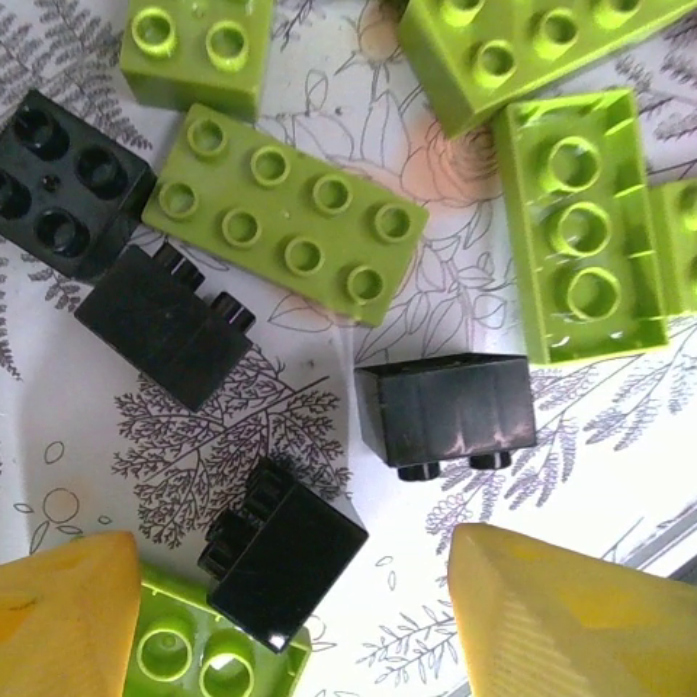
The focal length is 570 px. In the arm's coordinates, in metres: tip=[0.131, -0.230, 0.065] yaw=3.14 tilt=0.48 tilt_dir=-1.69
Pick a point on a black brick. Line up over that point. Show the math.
Black brick: pixel (282, 553)
Spot straight below the gripper: (287, 520)
Gap right in the image ≈ -0.001 m
Gap up in the image ≈ -0.007 m
Image right, in the arm's axes = (cos(yaw), sin(yaw)) = (cos(3.14), sin(3.14)) = (-1.000, 0.002)
Image up, in the arm's axes = (-sin(yaw), cos(yaw)) = (-0.002, -1.000)
Move = gap right × image right + gap up × image up = -0.001 × (-1.000, 0.002) + (-0.007) × (-0.002, -1.000) = (0.001, 0.007) m
Goal = tip + move = (0.131, -0.230) + (0.001, 0.007) = (0.132, -0.223) m
Length of the move = √(0.001² + 0.007²) = 0.007 m
Already lined up (within 0.02 m)? 0.007 < 0.02, so yes
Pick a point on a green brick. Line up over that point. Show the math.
Green brick: pixel (214, 654)
Spot straight below the gripper: (287, 520)
Gap right in the image ≈ -0.017 m
Gap up in the image ≈ -0.037 m
Image right, in the arm's axes = (cos(yaw), sin(yaw)) = (cos(3.14), sin(3.14)) = (-1.000, 0.002)
Image up, in the arm's axes = (-sin(yaw), cos(yaw)) = (-0.002, -1.000)
Move = gap right × image right + gap up × image up = -0.017 × (-1.000, 0.002) + (-0.037) × (-0.002, -1.000) = (0.017, 0.037) m
Goal = tip + move = (0.131, -0.230) + (0.017, 0.037) = (0.148, -0.193) m
Length of the move = √(0.017² + 0.037²) = 0.041 m
Already lined up (within 0.02 m)? 0.041 ≥ 0.02, so no
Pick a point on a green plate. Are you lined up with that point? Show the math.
Green plate: pixel (285, 233)
Spot straight below the gripper: (287, 520)
Gap right in the image ≈ 0.002 m
Gap up in the image ≈ 0.063 m
Image right, in the arm's axes = (cos(yaw), sin(yaw)) = (cos(3.14), sin(3.14)) = (-1.000, 0.002)
Image up, in the arm's axes = (-sin(yaw), cos(yaw)) = (-0.002, -1.000)
Move = gap right × image right + gap up × image up = 0.002 × (-1.000, 0.002) + 0.063 × (-0.002, -1.000) = (-0.002, -0.063) m
Goal = tip + move = (0.131, -0.230) + (-0.002, -0.063) = (0.129, -0.293) m
Length of the move = √((-0.002)² + (-0.063)²) = 0.063 m
Lined up (within 0.02 m)? 0.063 ≥ 0.02, so no
